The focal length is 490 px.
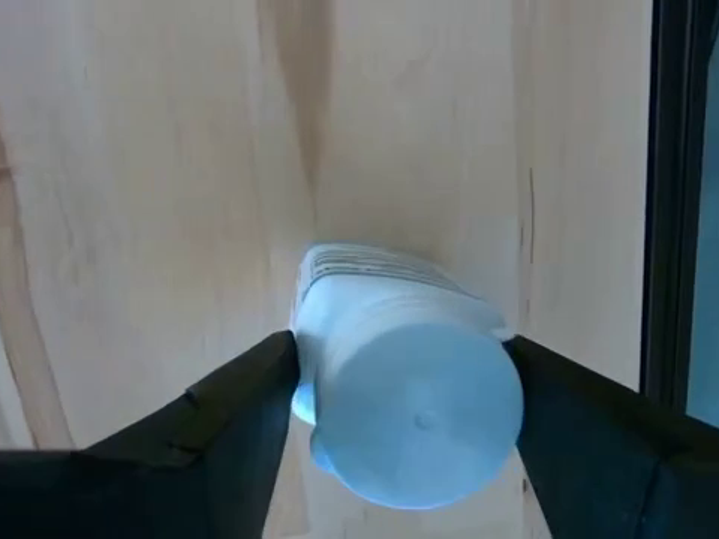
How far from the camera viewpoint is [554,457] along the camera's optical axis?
0.273 ft

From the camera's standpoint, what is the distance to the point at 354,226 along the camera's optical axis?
0.546 feet

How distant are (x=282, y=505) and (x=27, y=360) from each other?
0.104 m

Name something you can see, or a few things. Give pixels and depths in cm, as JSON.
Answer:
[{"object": "white-capped bottle", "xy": [402, 391], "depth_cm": 8.4}, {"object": "black frame rail", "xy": [670, 225], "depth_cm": 18.1}]

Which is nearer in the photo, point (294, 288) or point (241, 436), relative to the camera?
point (241, 436)

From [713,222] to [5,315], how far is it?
0.258m

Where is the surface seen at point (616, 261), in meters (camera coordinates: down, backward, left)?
(-0.003, -0.185, -0.098)

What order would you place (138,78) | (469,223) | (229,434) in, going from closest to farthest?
(229,434) < (138,78) < (469,223)

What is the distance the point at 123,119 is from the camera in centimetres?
14.8

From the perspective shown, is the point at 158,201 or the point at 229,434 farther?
the point at 158,201

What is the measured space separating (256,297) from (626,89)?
149mm

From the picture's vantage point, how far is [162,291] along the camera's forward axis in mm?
161

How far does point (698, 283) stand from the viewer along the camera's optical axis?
19.4cm

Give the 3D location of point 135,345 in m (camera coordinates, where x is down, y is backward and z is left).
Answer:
(0.026, -0.164, 0.076)

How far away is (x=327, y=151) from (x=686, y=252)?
143 millimetres

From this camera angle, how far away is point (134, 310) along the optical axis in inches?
6.35

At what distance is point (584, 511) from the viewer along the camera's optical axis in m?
0.075

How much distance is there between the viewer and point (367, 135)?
16.0 cm
